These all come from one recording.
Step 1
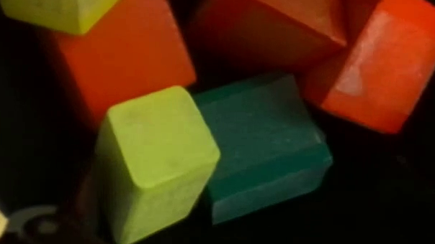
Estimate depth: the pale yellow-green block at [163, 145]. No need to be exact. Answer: about 15 centimeters
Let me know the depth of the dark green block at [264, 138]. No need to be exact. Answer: about 17 centimeters
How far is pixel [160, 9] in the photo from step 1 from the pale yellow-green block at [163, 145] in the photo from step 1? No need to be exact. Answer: about 4 centimeters
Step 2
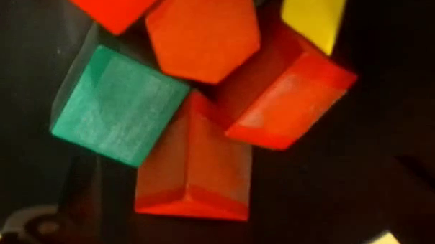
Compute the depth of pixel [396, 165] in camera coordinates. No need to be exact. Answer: about 16 centimeters
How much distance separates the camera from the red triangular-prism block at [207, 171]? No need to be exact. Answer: about 19 centimeters
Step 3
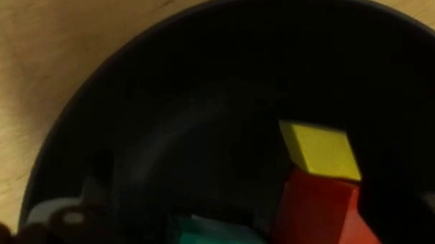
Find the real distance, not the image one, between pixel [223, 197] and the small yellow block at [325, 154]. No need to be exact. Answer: about 5 centimeters
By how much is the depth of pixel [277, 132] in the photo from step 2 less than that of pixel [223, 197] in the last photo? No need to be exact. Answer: 4 centimeters
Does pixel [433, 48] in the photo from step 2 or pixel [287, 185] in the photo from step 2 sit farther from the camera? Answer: pixel [287, 185] in the photo from step 2
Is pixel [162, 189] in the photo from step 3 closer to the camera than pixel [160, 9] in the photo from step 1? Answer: no
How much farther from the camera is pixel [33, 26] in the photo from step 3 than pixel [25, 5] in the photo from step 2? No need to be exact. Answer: 4 centimeters
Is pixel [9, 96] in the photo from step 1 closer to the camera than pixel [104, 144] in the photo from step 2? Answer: yes
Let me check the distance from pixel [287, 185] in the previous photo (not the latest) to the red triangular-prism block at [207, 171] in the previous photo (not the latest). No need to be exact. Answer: about 3 centimeters
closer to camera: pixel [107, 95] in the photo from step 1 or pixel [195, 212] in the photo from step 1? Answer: pixel [107, 95] in the photo from step 1
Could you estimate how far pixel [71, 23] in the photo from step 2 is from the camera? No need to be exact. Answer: about 20 centimeters
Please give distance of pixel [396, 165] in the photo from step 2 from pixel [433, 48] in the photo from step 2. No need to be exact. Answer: about 4 centimeters
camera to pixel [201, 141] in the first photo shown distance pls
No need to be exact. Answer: about 15 centimeters
